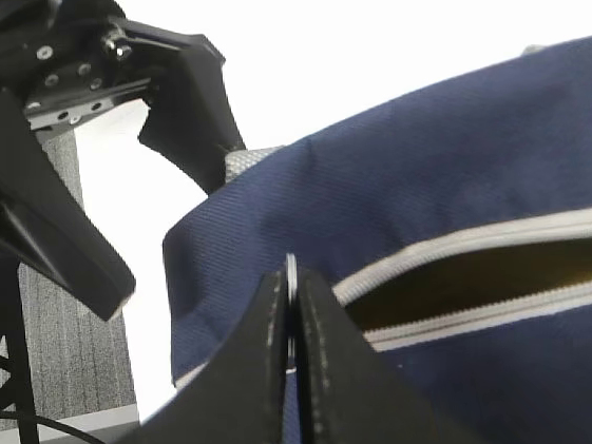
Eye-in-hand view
Operator: Checking: how far is the spot at pixel (223,420) from my camera right now, in centimeters? Answer in JSON.
Robot: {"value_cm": 6.7}
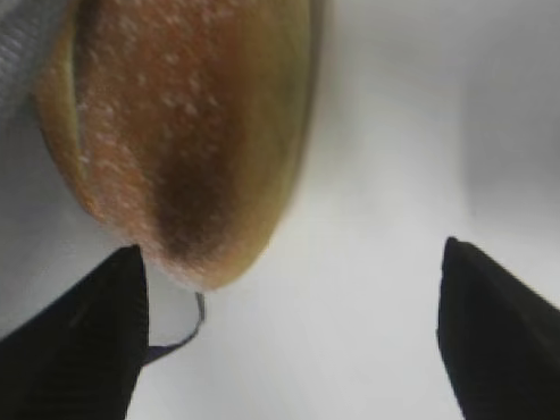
Operator: Checking: how far is the spot at pixel (513,305) from my camera right now, in centimeters? Answer in JSON.
Robot: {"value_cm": 9.0}
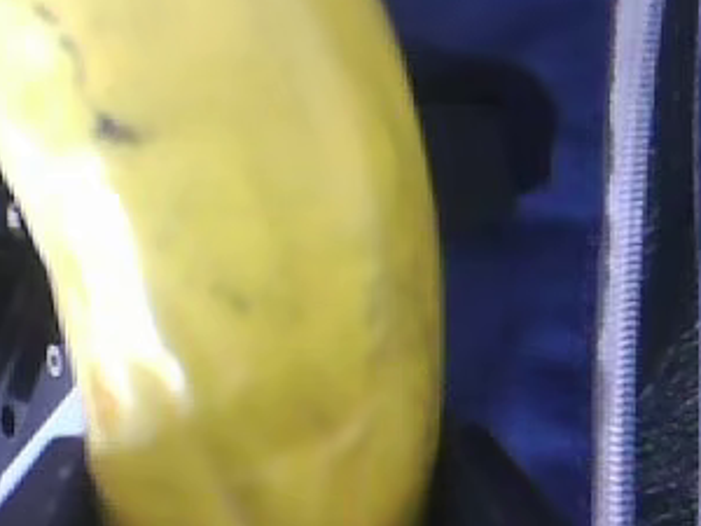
Operator: Checking: how far is the spot at pixel (157,386) from my camera right now, in centimeters? Answer in JSON.
Robot: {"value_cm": 9.2}
